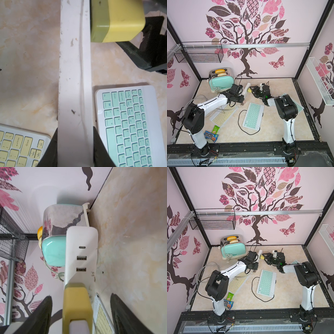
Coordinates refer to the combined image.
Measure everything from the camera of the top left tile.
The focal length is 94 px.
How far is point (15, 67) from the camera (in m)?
0.18
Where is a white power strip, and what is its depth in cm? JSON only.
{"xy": [74, 57], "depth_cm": 6.6}
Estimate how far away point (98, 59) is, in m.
0.21
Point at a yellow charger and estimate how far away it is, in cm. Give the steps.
Pixel: (120, 21)
Endpoints: (90, 21), (145, 21)
Apparent span = 145 − 90 = 55 px
Physical span ≈ 4.3 cm
Depth = focal length × physical span ÷ apparent span = 94 × 4.3 ÷ 55 = 7.3 cm
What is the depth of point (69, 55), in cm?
6.6
